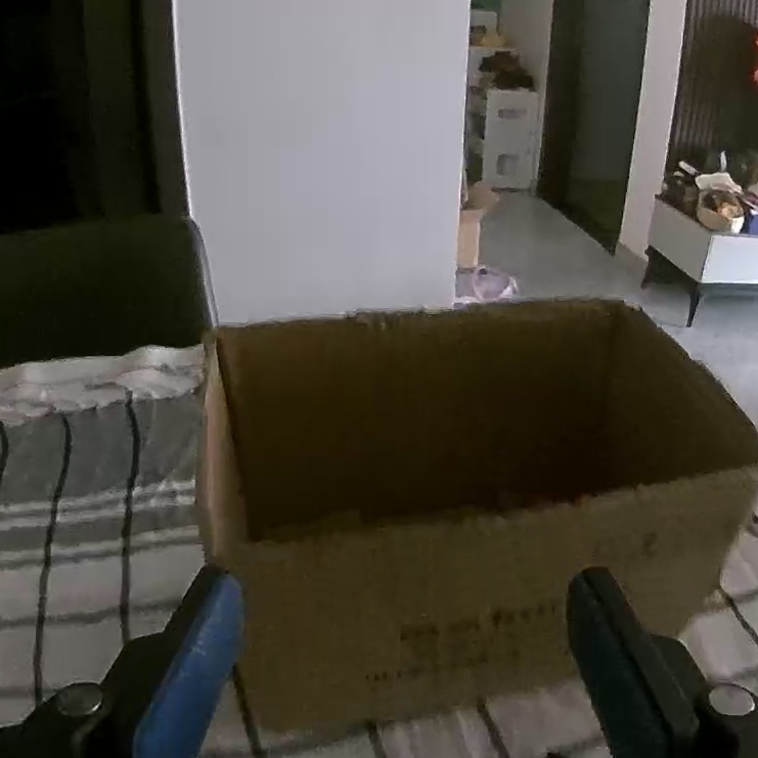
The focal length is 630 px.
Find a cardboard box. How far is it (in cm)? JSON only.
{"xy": [408, 490], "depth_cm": 39.1}
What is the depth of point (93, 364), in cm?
55.0
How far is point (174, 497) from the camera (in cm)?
42.0
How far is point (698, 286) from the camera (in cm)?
209.8
